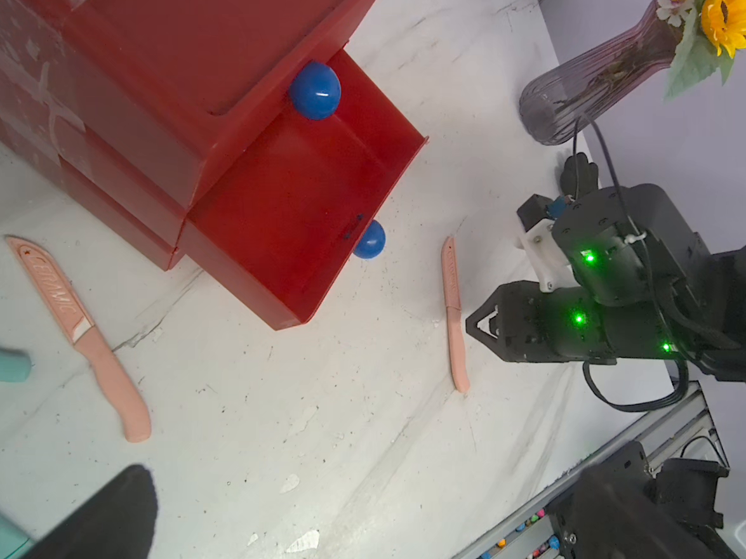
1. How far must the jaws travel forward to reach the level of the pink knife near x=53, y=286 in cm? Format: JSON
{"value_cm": 21.2}
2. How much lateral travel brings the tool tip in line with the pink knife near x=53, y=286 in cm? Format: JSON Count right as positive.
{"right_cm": -23.9}
